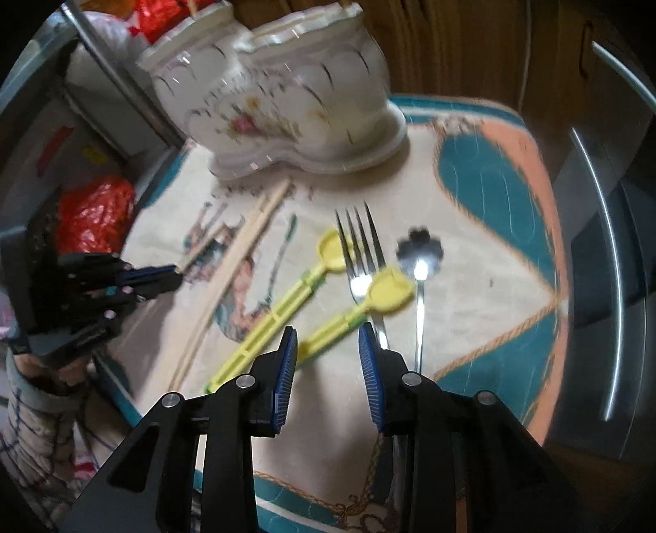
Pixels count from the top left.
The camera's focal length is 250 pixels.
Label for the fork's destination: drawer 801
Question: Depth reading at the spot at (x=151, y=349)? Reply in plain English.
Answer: It's about 17.1 cm away.

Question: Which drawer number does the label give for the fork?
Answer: The label gives drawer 801.

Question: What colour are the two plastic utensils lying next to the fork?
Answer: They are yellow.

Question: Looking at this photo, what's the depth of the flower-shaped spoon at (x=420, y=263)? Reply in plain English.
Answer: About 14.0 cm.

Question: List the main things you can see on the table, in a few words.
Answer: Ceramic container, fork, flower-shaped spoon, yellow utensils, wooden chopsticks

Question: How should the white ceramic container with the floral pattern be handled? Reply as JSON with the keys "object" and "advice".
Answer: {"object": "white ceramic container", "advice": "Grip it gently and keep it upright, since ceramic can chip or break."}

